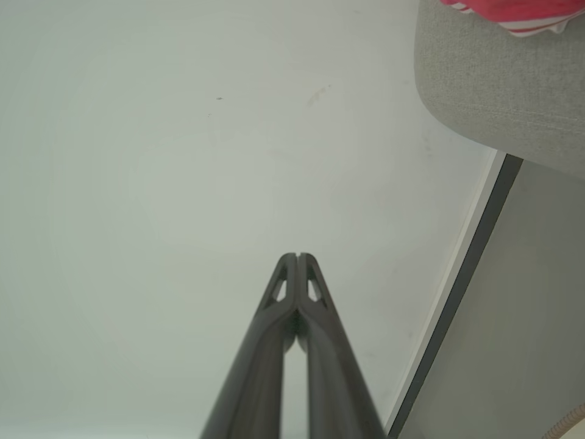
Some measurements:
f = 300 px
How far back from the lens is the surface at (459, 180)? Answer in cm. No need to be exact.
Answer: about 58 cm
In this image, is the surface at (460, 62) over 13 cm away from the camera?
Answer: yes
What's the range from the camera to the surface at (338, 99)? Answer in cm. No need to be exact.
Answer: about 52 cm
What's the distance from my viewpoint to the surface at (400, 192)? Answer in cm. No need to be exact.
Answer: about 59 cm
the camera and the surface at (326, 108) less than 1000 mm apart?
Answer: yes
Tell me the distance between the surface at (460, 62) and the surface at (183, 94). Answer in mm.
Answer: about 417 mm
